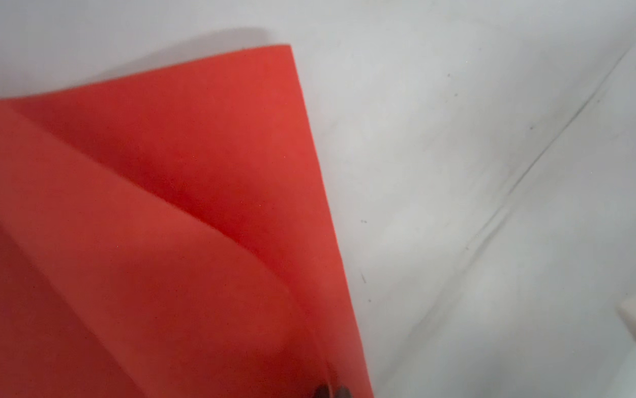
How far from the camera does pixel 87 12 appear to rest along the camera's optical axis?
76 mm

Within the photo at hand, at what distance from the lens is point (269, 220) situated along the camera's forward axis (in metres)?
0.088

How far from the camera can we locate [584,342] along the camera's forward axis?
0.132m

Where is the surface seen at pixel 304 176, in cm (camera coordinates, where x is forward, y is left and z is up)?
(9.1, 0.3, 0.5)

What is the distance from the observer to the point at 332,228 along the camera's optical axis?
0.311 feet

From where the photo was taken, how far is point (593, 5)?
0.433ft

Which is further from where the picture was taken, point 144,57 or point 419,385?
point 419,385

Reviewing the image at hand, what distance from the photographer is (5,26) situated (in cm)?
7.2

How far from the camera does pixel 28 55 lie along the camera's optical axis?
7.3cm

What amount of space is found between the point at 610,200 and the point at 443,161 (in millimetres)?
88

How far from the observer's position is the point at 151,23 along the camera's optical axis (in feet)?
0.262

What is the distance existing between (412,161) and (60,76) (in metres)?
0.088

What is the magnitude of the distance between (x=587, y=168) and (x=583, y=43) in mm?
45

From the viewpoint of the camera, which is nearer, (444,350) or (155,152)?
(155,152)

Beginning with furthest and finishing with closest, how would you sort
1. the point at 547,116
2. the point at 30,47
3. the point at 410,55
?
the point at 547,116
the point at 410,55
the point at 30,47

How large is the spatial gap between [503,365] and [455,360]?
0.022 meters

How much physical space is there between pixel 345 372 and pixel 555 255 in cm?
9.1

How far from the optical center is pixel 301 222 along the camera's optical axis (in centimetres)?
9.1

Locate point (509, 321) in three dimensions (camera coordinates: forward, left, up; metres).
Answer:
(0.118, -0.069, -0.041)

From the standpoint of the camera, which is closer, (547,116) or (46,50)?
(46,50)

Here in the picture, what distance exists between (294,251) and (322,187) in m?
0.018

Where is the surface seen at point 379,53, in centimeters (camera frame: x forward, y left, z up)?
(9.9, -1.8, 3.9)

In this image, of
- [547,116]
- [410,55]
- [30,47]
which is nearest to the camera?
[30,47]
